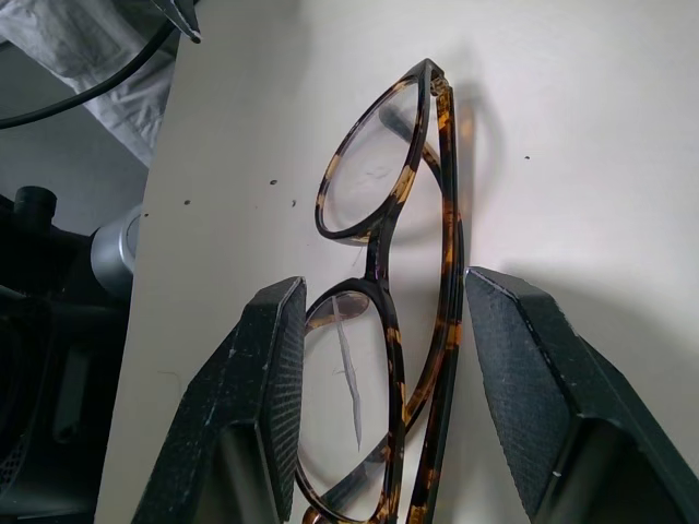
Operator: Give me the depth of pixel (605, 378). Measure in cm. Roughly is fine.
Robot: 6 cm.
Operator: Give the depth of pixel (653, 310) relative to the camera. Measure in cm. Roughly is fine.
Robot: 10 cm.
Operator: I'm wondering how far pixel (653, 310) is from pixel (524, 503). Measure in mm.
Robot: 55 mm.
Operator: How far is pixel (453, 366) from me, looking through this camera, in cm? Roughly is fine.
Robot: 11 cm.
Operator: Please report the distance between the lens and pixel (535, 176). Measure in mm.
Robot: 124 mm.
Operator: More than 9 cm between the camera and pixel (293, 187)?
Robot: Yes.
